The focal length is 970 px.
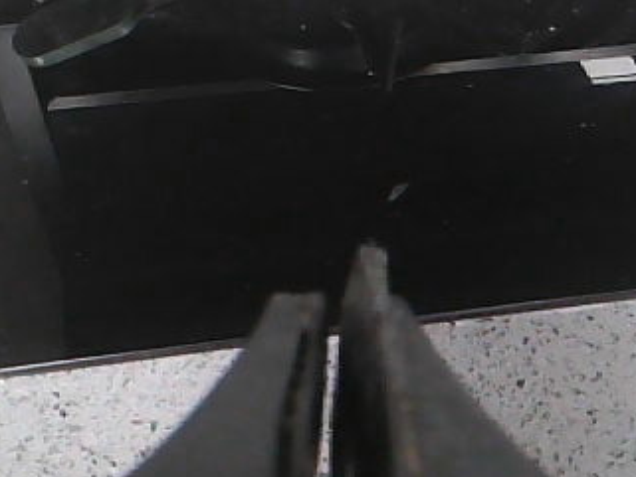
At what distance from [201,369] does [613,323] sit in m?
0.129

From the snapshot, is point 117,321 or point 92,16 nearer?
point 117,321

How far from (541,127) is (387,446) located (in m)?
0.272

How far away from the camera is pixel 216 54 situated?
1.168 feet

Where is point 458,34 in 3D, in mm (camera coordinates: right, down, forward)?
(54, -78, 364)

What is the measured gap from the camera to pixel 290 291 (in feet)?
1.011

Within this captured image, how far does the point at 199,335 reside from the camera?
0.983 feet

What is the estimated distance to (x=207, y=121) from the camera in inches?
13.40

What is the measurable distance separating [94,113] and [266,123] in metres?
0.060

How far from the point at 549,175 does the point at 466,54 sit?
0.195ft

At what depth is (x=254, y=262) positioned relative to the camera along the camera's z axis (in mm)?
313

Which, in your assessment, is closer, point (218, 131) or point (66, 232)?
point (66, 232)

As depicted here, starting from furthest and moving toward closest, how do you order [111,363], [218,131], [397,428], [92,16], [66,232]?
[92,16]
[218,131]
[66,232]
[111,363]
[397,428]

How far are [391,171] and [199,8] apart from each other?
10.3 cm

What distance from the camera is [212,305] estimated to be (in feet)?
1.000

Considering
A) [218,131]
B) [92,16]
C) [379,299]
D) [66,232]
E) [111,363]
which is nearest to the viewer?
[379,299]

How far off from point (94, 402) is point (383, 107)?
0.460 feet

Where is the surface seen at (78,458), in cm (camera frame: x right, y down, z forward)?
(-6.7, 6.1, 28.3)

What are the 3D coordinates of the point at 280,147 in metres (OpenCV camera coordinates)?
(-0.013, -0.032, 0.336)

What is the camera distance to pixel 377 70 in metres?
0.354

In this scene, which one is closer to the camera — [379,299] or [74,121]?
[379,299]

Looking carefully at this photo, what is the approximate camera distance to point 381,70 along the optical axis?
0.354m

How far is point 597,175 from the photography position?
13.12 inches
